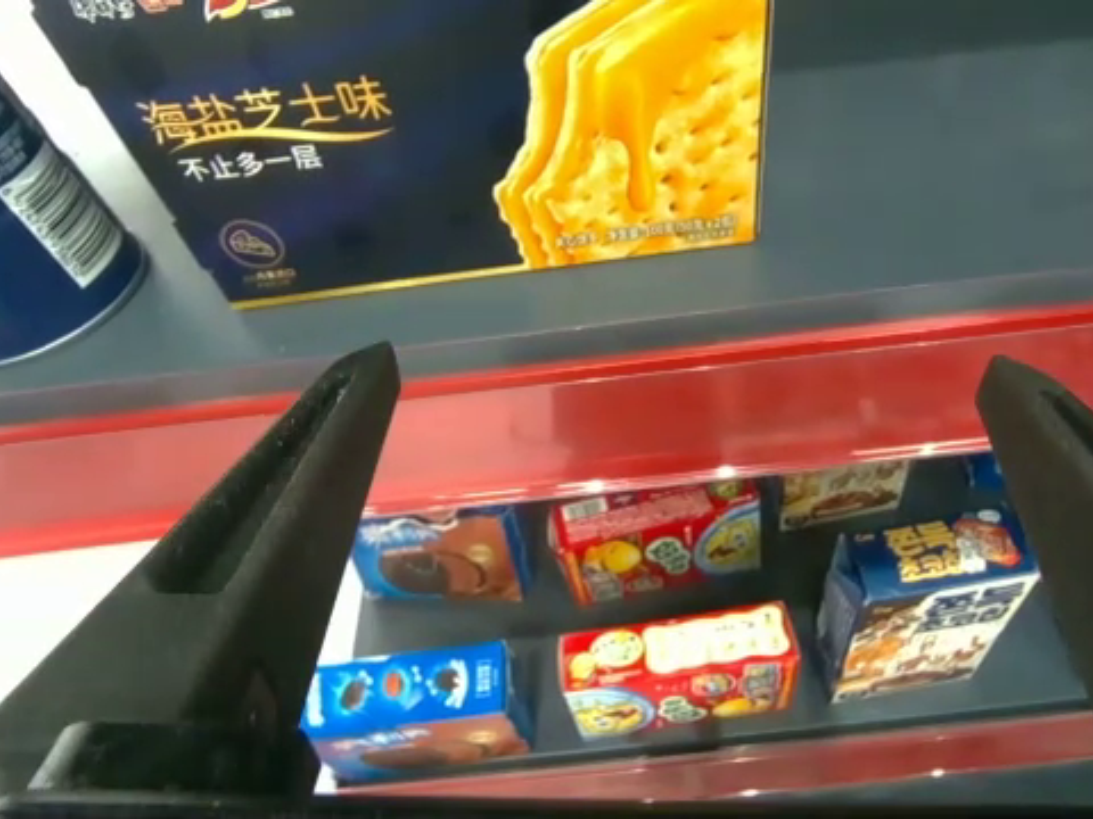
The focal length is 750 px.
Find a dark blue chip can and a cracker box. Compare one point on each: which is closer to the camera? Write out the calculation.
Dark blue chip can: at (23, 262), depth ≈ 20.6 cm
Cracker box: at (670, 672), depth ≈ 45.6 cm
Compare the depths: 20.6 < 45.6
Answer: dark blue chip can
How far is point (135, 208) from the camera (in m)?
0.258
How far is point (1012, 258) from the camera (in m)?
0.215
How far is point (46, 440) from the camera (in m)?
0.205
